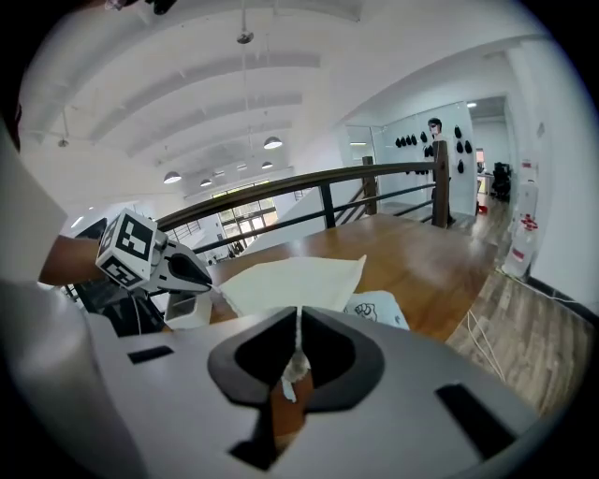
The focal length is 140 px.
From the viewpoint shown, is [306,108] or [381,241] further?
[306,108]

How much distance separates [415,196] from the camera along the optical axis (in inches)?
123.91

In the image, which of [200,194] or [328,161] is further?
[200,194]

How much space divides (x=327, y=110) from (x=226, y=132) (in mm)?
3343

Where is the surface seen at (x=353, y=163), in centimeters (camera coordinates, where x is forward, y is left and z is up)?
(329.3, -142.8, 193.3)

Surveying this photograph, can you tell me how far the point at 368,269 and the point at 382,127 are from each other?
4.978 meters

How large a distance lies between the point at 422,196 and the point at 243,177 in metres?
7.143

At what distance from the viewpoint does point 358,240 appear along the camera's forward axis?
1.652ft

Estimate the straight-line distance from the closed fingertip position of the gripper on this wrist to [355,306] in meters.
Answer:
0.145

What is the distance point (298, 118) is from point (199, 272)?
5.586 m

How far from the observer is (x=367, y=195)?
257.4 cm

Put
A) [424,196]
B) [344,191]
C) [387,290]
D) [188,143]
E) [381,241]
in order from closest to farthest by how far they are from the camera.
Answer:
[387,290], [381,241], [344,191], [424,196], [188,143]

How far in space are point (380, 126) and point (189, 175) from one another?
7891mm

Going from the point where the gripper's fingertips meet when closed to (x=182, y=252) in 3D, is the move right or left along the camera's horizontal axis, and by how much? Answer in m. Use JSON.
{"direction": "left", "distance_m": 0.214}

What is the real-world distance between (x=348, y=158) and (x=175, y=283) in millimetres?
3996

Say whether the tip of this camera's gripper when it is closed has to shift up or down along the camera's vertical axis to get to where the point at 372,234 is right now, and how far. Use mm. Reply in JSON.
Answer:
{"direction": "up", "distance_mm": 65}

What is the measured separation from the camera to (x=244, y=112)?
314.0cm

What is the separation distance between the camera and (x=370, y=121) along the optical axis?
290.7cm

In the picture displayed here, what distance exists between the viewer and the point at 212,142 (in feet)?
13.239

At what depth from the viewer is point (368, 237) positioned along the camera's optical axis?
0.510 metres

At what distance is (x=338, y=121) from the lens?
2.425 m

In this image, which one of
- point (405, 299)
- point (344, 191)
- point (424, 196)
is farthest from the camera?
point (424, 196)

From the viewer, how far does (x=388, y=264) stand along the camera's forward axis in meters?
0.336

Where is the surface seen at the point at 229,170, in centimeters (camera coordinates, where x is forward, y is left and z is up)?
(585.7, 319.6, 311.6)

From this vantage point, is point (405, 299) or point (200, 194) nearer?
point (405, 299)

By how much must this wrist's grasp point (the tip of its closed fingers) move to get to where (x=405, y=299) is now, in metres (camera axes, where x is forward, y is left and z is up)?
(0.117, -0.217, -0.069)

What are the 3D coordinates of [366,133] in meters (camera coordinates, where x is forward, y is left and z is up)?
(3.282, -1.953, 2.994)
